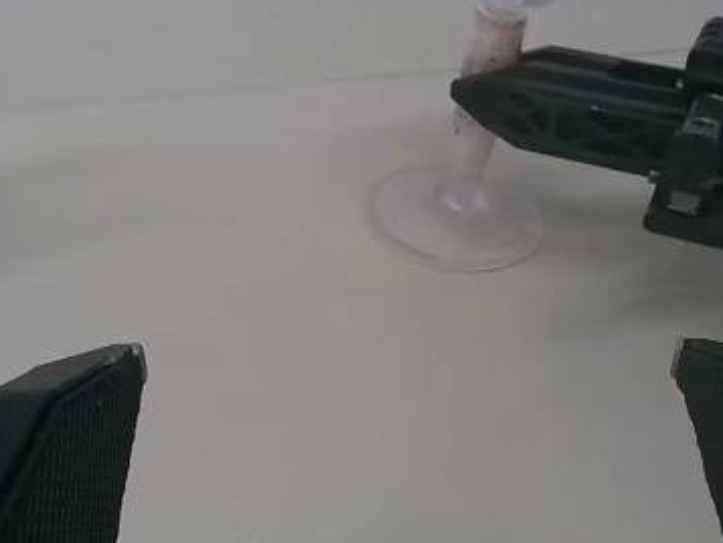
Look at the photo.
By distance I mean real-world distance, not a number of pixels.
d(the spot at pixel (608,308), the spot at pixel (493,242)) = 50 mm.
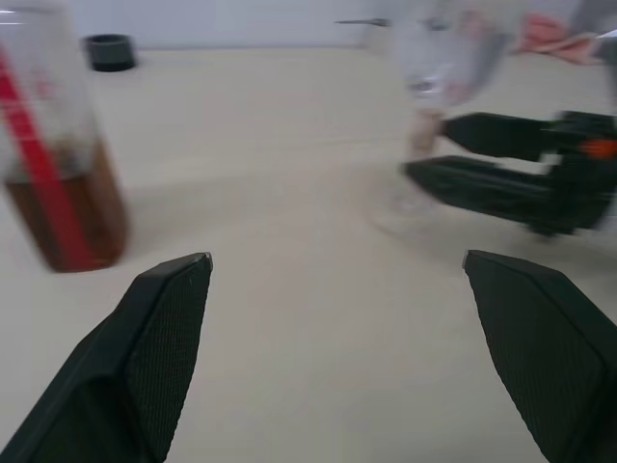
d(the spot at pixel (110,185), the spot at pixel (368,233)) = 165 mm.
